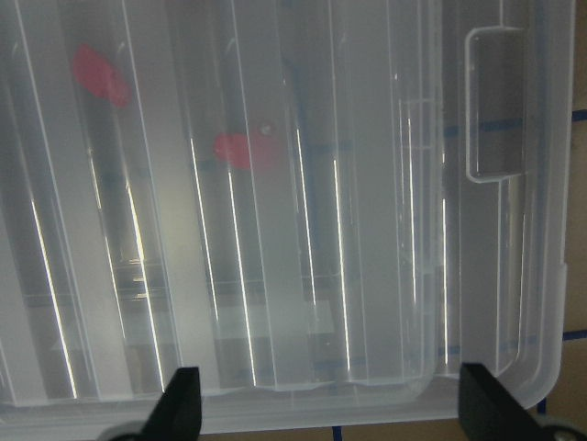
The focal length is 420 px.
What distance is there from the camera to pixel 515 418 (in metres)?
0.110

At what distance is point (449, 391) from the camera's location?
1.049ft

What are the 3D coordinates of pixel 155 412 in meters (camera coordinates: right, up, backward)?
(-0.039, -0.053, -0.115)

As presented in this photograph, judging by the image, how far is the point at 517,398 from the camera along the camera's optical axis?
0.438m

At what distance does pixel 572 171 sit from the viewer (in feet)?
1.418

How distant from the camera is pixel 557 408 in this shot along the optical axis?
491mm

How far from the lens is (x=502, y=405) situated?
0.116 meters

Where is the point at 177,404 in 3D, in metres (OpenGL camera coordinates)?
(-0.034, -0.053, -0.120)

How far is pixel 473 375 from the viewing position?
0.134m

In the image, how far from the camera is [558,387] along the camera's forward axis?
1.591 ft

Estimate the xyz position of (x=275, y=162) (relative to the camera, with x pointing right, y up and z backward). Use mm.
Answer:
(-19, 46, -349)

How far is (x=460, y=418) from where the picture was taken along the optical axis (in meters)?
0.145
